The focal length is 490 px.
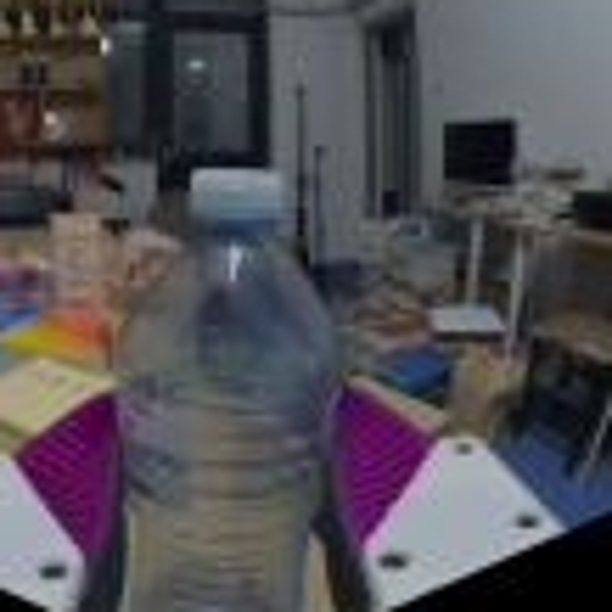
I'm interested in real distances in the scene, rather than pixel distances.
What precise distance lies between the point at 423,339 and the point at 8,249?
1651 mm

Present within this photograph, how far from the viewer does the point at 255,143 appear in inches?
144.22

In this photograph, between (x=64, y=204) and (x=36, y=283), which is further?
(x=64, y=204)

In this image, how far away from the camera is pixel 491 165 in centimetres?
249.0

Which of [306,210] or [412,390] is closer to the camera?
[412,390]

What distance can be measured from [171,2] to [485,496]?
3875mm

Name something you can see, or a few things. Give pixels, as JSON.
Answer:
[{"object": "water bottle", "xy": [221, 407]}, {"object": "dark window", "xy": [182, 98]}]

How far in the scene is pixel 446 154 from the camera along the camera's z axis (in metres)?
2.826

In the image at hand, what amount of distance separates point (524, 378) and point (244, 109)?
2.865 metres

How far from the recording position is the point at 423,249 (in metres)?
2.251

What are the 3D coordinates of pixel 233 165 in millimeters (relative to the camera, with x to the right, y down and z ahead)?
(-552, -1070, 3625)

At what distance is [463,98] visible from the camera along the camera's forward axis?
8.764 feet

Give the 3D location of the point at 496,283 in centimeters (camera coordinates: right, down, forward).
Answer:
(103.9, -7.3, 253.0)

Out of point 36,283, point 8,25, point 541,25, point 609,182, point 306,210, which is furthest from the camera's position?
point 306,210

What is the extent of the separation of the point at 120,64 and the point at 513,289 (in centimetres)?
298.0

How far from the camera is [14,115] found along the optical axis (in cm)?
250.1

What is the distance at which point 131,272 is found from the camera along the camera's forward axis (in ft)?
1.752

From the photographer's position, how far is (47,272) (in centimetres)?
85.1
